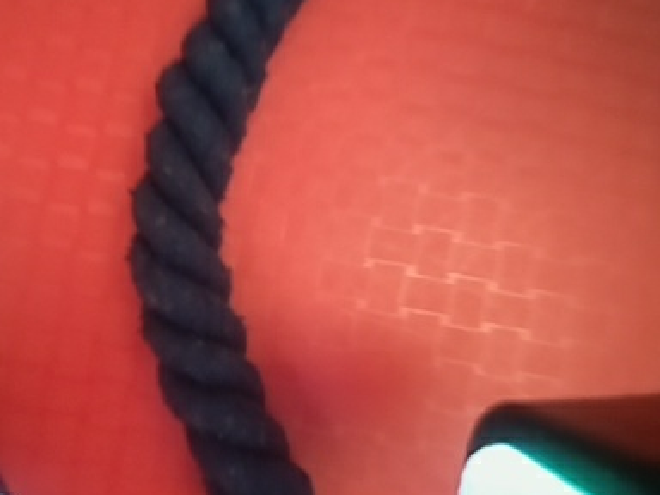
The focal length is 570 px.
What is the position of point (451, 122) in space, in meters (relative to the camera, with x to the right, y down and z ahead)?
(0.024, -0.025, 0.118)

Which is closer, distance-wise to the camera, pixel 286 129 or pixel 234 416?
pixel 234 416

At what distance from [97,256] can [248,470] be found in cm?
4.9

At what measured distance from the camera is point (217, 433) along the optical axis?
0.301 feet

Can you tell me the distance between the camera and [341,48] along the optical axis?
11.6cm

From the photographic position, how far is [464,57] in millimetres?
119

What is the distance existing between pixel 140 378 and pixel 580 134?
101 millimetres

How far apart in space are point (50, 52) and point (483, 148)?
0.089 meters

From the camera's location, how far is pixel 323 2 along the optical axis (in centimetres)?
11.6

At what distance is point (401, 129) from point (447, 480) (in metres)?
0.069

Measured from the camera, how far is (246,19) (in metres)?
0.105

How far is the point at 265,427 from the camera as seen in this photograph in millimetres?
94

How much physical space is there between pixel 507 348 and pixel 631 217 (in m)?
0.037

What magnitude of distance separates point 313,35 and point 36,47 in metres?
0.056

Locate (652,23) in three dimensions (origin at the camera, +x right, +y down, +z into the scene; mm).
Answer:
(69, -48, 126)

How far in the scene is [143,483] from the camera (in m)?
0.103

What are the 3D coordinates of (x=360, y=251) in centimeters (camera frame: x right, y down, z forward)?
(0.6, 0.1, 11.3)

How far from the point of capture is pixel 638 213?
0.399 ft

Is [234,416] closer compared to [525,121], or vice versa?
[234,416]

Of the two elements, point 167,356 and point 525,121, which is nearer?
point 167,356

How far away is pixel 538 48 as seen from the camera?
12.2cm
